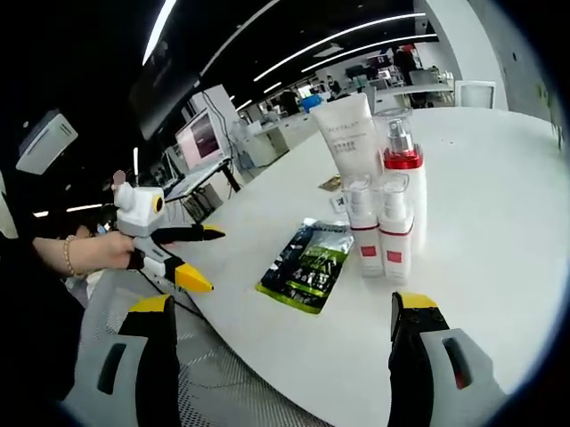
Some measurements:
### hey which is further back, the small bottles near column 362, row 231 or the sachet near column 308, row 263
sachet

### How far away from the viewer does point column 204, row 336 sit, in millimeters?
219

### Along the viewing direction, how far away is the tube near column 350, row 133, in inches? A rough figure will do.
6

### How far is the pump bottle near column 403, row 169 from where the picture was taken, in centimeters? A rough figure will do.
13

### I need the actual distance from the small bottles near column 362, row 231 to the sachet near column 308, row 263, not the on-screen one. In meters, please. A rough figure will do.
0.12

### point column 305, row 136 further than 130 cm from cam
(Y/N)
Y

